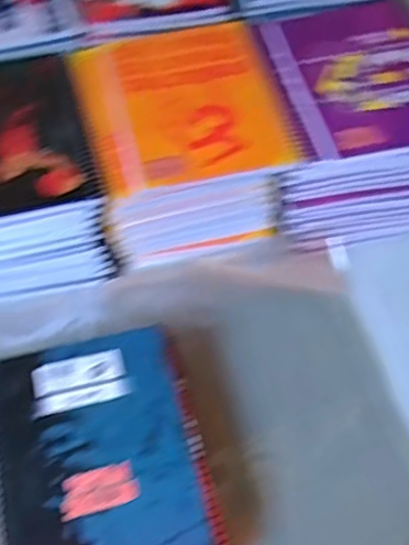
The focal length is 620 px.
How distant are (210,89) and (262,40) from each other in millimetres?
95

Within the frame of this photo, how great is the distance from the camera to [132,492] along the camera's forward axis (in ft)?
1.464

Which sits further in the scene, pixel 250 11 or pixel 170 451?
pixel 250 11

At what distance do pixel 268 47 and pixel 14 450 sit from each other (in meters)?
0.453

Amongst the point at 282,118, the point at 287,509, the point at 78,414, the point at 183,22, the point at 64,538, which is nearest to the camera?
the point at 64,538

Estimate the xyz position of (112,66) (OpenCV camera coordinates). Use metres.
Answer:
(-0.090, -0.198, 0.621)

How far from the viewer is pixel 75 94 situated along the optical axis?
1.992ft

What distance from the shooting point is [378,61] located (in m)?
0.629

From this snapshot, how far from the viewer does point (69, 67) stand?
24.78 inches

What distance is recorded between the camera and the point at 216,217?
603 mm

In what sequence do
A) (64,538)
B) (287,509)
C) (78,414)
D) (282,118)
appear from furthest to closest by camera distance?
1. (282,118)
2. (287,509)
3. (78,414)
4. (64,538)

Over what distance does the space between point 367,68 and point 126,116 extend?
0.237 metres

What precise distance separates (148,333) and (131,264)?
125mm

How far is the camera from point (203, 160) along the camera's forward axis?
0.554m

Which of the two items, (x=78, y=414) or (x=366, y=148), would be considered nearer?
(x=78, y=414)

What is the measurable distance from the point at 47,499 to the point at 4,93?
0.380 metres

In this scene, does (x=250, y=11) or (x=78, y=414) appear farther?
(x=250, y=11)

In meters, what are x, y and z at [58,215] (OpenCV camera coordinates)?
(-0.128, -0.050, 0.546)

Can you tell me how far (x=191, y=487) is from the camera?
44.9 cm

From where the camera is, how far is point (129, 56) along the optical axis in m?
0.629

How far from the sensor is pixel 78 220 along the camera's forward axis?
1.808ft

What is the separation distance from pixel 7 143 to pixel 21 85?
79mm

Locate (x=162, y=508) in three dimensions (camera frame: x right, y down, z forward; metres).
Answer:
(-0.031, 0.171, 0.440)
